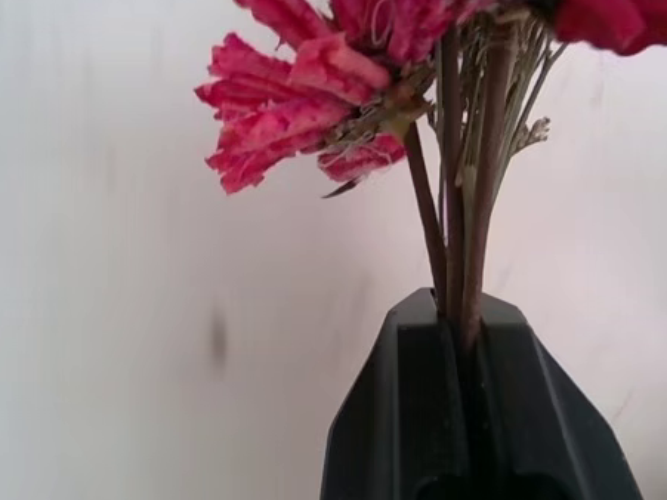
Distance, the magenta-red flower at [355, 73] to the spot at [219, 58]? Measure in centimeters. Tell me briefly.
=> approx 2.3 centimetres
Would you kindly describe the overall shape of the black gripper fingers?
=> tapered, narrowing toward the tips
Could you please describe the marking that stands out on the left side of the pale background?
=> a blurry dark smudge
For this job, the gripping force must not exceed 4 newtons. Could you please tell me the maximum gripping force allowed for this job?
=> 4 newtons
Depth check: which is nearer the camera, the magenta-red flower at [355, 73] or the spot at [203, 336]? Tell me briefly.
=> the magenta-red flower at [355, 73]
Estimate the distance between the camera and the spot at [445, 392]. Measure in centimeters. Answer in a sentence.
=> The spot at [445, 392] sits about 6.7 centimetres away.
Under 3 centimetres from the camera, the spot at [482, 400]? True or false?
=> False.
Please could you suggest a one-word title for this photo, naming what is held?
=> Flowers
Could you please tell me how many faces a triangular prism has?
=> five faces
